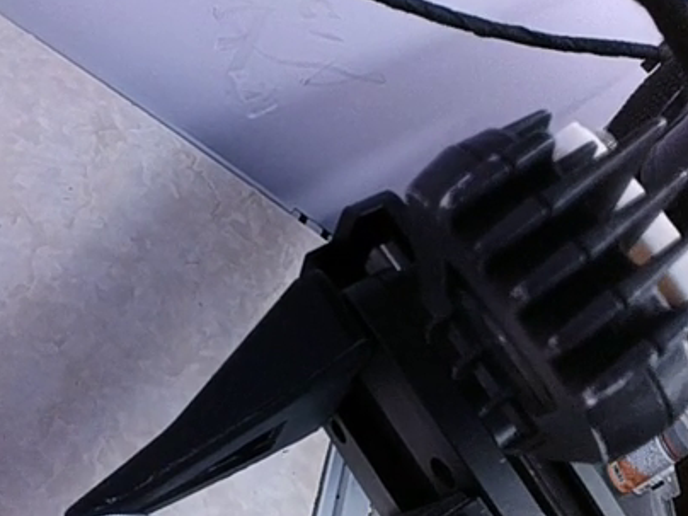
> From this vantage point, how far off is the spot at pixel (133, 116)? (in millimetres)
Estimated at 552 mm.
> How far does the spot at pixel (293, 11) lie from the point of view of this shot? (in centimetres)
About 58.5 cm from the camera.
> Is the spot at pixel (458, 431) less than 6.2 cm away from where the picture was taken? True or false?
false
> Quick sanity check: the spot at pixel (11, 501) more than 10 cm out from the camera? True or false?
true
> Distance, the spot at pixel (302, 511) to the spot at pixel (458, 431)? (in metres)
I'd say 0.288 m.
